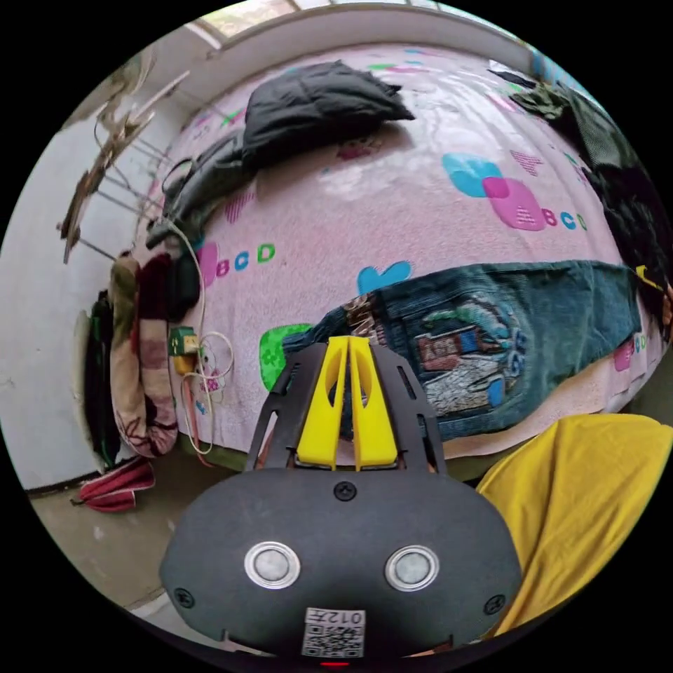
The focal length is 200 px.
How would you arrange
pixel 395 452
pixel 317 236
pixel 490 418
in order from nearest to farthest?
pixel 395 452, pixel 490 418, pixel 317 236

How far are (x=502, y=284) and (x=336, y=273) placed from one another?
0.805 feet

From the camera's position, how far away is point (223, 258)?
358 millimetres

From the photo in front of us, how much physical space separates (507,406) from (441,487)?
0.754ft

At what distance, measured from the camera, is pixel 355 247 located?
0.284 metres

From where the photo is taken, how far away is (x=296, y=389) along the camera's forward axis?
8.6cm

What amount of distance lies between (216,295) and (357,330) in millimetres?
310

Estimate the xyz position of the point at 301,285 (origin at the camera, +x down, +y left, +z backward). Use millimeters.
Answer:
(-93, 64, -307)

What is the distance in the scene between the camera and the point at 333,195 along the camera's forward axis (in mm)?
294

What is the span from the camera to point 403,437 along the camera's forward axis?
0.067 m

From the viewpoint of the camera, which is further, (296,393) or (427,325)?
(427,325)

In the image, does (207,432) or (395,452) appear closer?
(395,452)

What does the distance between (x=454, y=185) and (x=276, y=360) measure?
1.422 ft

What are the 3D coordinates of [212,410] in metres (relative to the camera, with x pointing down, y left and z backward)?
(0.148, 0.282, -0.364)

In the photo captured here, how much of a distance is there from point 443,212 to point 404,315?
7.48 inches

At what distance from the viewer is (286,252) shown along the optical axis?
1.039 ft

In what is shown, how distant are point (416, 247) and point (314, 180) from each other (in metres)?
0.242

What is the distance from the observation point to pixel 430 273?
0.837ft

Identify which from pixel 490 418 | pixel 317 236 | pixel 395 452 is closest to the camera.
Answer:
pixel 395 452

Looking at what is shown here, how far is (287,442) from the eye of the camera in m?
0.065

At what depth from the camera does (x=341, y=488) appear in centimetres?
4.9

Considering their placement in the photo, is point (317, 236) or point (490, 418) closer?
point (490, 418)

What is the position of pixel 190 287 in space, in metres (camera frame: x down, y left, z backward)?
(-0.125, 0.340, -0.359)
